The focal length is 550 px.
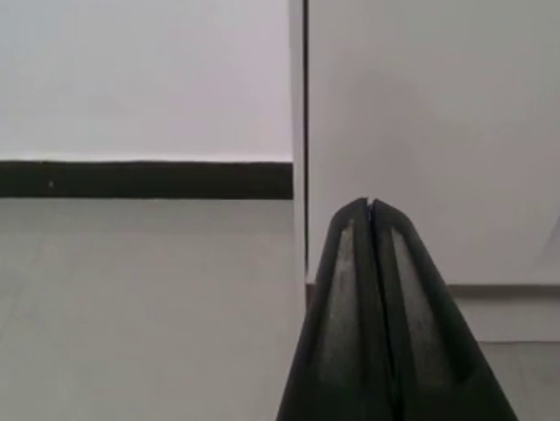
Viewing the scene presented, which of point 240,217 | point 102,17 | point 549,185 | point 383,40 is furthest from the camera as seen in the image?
point 240,217

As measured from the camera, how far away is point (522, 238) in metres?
0.549

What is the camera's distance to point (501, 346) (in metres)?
0.720

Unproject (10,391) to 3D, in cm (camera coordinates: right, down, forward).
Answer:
(-33.6, 22.7, 68.6)

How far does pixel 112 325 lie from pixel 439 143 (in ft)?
1.663

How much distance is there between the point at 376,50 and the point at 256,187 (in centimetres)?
47.1

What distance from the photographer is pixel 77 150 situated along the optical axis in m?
0.836

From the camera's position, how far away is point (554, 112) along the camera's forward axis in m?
0.436

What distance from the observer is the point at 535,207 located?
51.5cm

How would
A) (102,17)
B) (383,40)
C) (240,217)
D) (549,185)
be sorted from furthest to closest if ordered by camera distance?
(240,217), (102,17), (549,185), (383,40)

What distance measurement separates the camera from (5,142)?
83.3 cm

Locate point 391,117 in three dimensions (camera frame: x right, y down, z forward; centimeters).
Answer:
(9.2, -7.7, 44.6)

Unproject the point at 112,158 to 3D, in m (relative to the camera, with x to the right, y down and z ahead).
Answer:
(-0.252, -0.077, 0.843)

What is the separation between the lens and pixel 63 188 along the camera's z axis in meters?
0.867

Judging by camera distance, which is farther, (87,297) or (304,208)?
(87,297)

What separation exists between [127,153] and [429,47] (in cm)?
55.3

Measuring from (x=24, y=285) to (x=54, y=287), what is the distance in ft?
0.143

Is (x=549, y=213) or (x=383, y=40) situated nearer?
(x=383, y=40)

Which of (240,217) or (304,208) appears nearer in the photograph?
(304,208)

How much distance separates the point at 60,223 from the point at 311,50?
594mm

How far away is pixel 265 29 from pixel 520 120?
1.203ft

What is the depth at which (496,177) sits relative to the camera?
19.22 inches

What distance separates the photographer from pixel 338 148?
1.545ft
